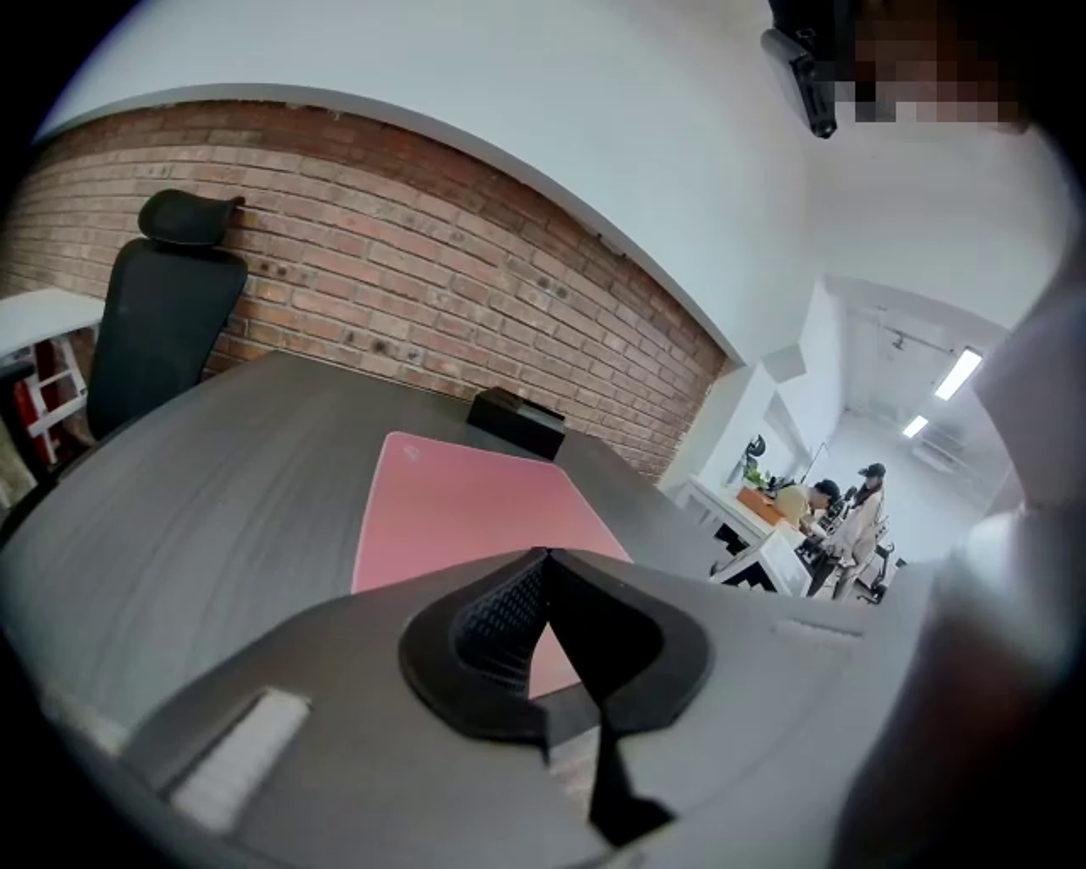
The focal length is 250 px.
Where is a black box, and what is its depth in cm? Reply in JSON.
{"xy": [518, 421], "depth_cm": 63.3}
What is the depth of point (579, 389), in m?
0.952
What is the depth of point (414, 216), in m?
0.518
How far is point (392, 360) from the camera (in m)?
0.658
